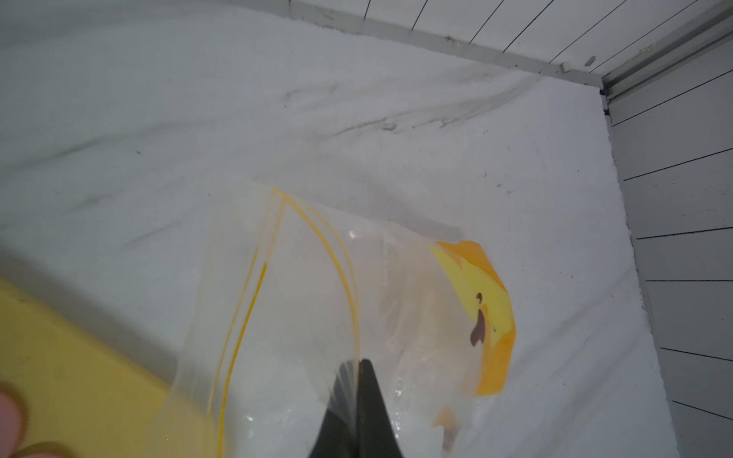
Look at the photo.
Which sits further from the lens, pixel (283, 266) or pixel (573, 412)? pixel (573, 412)
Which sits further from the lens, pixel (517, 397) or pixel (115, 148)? pixel (517, 397)
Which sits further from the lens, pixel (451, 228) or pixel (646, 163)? pixel (646, 163)
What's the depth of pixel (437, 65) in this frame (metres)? ~0.268 meters
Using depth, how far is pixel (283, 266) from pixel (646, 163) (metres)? ~0.490 meters
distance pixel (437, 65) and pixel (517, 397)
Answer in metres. ~0.305 meters
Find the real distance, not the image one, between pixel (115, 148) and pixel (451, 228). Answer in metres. ~0.264 meters
